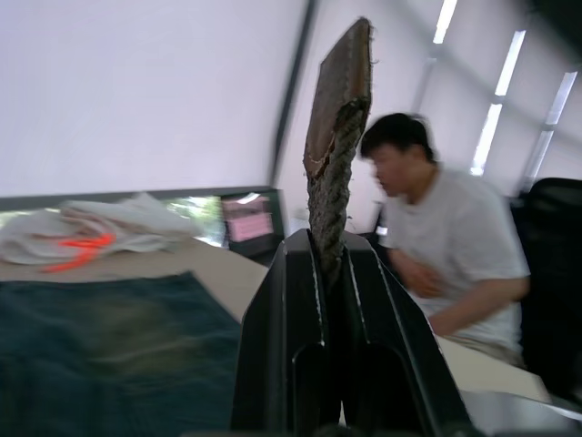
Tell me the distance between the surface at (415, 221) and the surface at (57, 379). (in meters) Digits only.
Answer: 0.865
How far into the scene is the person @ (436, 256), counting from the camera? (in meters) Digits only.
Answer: 0.930
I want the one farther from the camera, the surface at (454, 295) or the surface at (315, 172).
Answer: surface at (454, 295)
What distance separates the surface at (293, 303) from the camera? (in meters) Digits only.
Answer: 0.064
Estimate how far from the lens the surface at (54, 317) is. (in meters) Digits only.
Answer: 0.396
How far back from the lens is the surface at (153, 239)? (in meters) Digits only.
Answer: 0.671
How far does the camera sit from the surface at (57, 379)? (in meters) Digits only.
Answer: 0.312
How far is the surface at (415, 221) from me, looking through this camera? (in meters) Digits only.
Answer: 0.970
